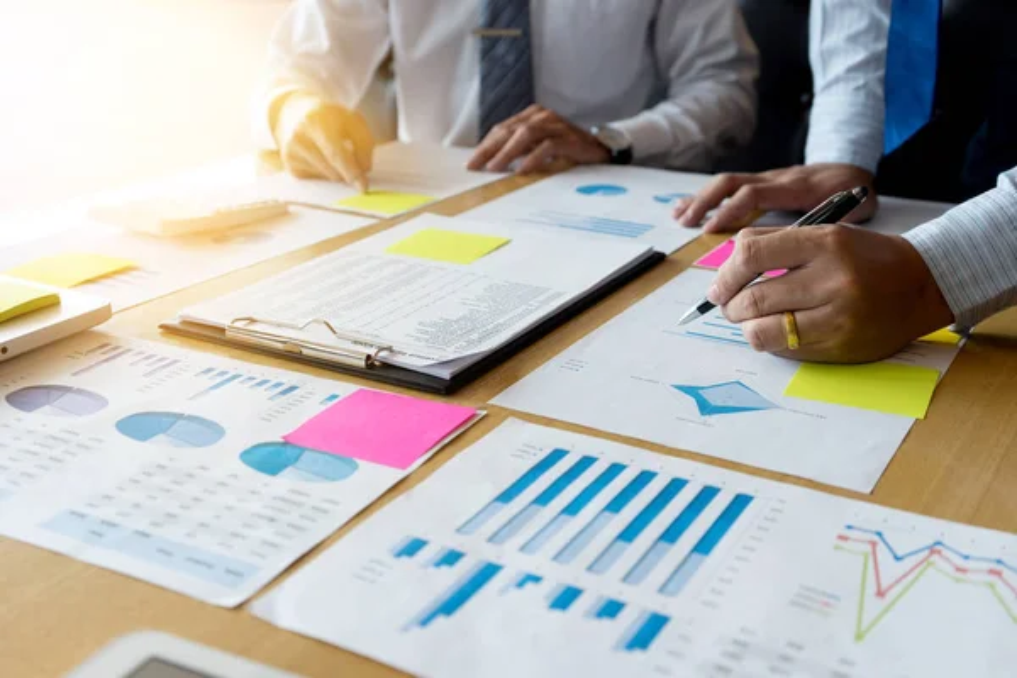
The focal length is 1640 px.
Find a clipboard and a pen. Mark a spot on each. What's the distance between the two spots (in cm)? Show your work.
Clipboard: at (373, 351), depth ≈ 87.1 cm
Pen: at (812, 217), depth ≈ 95.1 cm
Gap in the image plane ≈ 26.0 cm
Depth gap = 95.1 - 87.1 = 8.0 cm
Straight-line distance = √(gap in the image plane² + depth gap²) = √(26.0² + 8.0²) = 27.2 cm
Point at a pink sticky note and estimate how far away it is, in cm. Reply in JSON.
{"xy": [380, 427], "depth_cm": 80.9}
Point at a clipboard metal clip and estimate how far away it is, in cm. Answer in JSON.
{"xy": [305, 344], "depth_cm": 88.5}
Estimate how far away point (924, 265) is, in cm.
91.1
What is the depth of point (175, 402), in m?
0.835
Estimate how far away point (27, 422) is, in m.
0.814
